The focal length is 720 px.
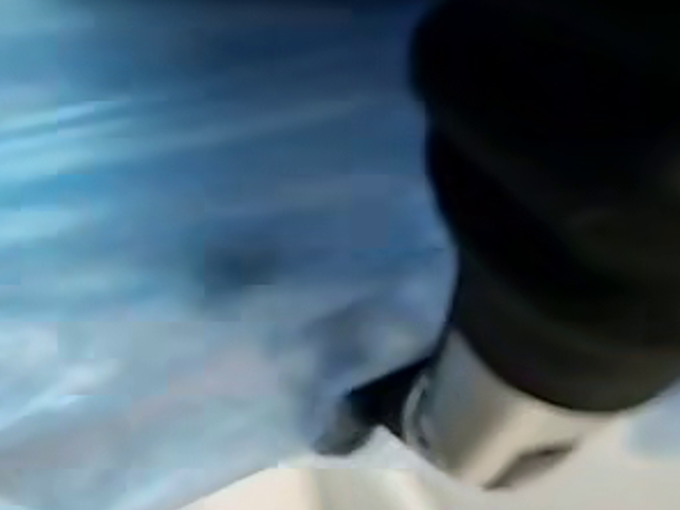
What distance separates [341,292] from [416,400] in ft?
0.074

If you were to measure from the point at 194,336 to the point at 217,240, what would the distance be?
0.014 metres

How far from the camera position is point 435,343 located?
0.284 feet

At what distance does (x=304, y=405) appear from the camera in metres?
0.100

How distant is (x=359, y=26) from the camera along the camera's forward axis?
0.098m

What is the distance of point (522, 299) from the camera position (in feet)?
0.198

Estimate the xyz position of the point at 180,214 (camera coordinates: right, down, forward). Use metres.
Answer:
(-0.022, -0.005, 0.101)

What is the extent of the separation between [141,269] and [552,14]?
7.0cm

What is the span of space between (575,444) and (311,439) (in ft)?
0.128

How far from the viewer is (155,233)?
101 mm

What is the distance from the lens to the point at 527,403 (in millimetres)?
69

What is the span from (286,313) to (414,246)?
0.021m

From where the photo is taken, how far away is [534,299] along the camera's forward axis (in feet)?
0.196

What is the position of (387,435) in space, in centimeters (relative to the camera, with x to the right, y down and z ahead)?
(0.6, 2.4, 9.4)

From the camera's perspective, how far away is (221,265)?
10.3cm

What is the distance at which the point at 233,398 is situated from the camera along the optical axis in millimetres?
102

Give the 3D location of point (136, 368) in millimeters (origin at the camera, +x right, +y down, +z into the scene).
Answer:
(-29, 16, 101)
